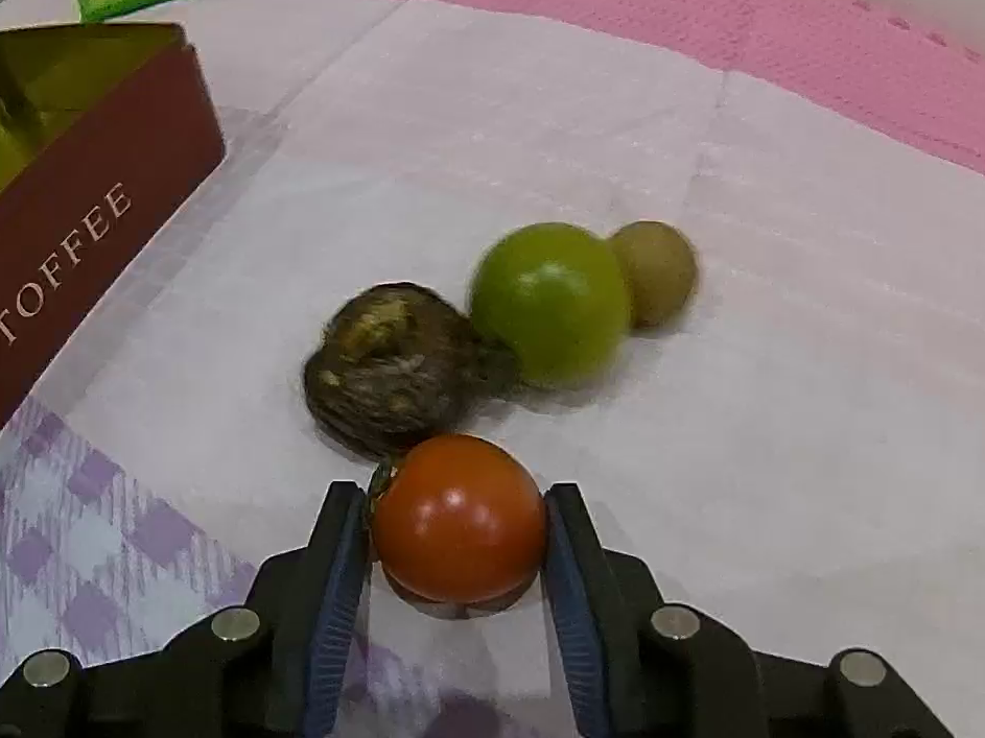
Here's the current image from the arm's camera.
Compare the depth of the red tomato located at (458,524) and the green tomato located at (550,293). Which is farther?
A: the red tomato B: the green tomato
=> B: the green tomato
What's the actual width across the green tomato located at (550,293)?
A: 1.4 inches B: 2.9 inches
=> A: 1.4 inches
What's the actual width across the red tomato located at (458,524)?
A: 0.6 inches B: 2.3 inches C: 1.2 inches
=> C: 1.2 inches
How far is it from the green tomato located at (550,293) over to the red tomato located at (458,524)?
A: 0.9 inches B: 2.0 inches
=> B: 2.0 inches
